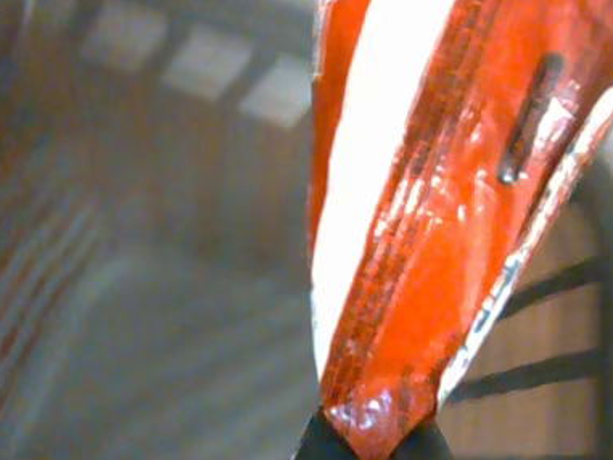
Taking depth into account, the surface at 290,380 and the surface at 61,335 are 15.8 centimeters apart.
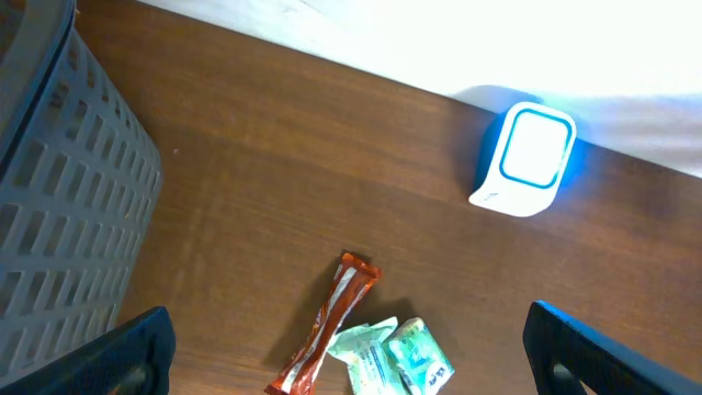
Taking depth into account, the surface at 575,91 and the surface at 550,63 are 6.5 centimeters apart.
